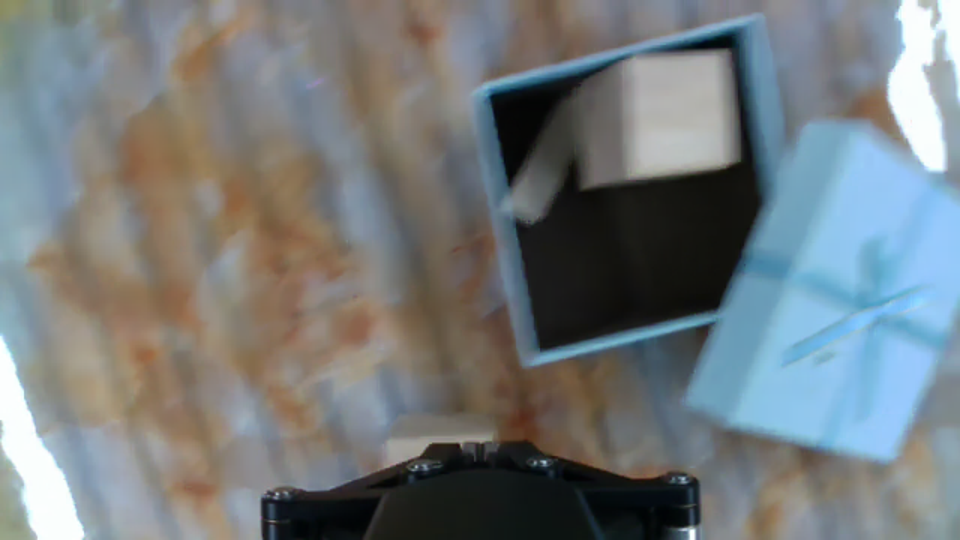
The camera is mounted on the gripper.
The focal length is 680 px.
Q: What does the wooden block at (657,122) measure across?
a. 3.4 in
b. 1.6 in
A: a
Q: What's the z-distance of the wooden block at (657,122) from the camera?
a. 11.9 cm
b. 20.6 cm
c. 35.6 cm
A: c
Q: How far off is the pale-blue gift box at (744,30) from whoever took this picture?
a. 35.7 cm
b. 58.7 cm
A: a
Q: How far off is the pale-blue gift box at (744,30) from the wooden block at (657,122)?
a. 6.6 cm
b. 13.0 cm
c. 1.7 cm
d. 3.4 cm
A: a
